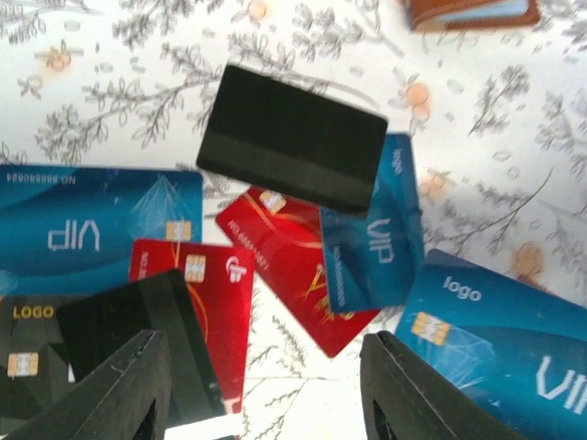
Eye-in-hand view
- If the blue VIP card at pixel (72, 214) is handed over to where the thin blue rectangular plastic card at pixel (374, 244) sits, which way does it travel in the image, right or left?
- right
- If the gripper pushed the thin blue rectangular plastic card at pixel (374, 244) sideways away from itself, which way would the thin blue rectangular plastic card at pixel (374, 244) slide, right or left, from the camera's view?
- right
